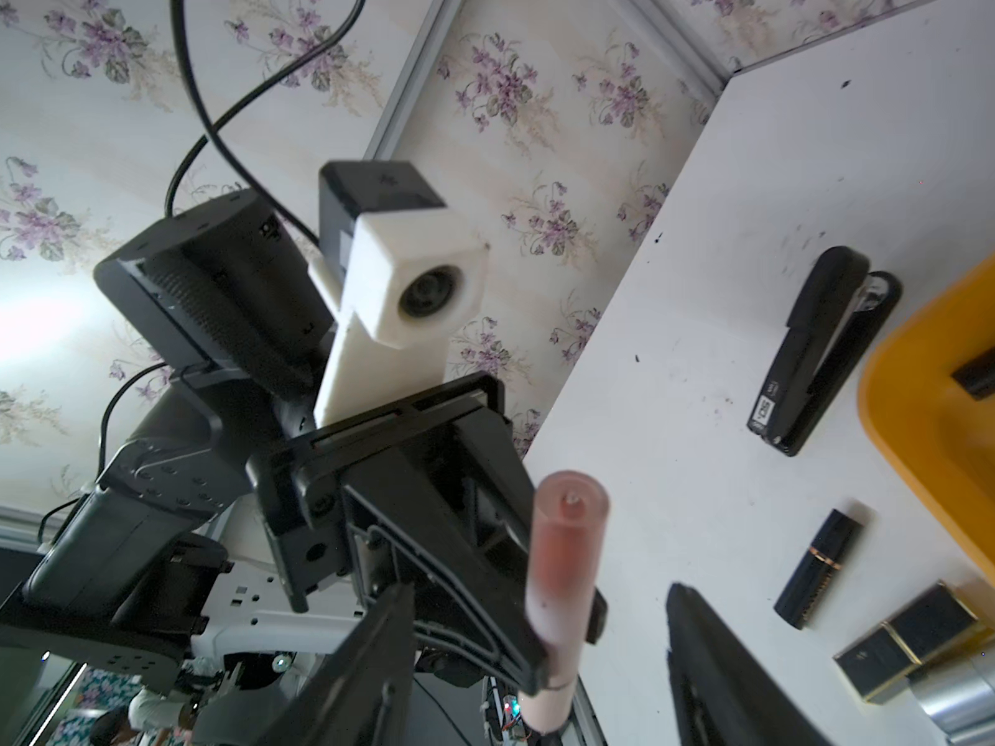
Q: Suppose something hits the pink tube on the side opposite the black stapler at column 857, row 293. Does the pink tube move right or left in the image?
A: right
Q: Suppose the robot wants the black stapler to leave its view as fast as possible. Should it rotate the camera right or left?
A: left
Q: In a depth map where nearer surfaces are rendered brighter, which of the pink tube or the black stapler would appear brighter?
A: the pink tube
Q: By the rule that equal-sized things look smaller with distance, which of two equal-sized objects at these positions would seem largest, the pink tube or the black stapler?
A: the pink tube
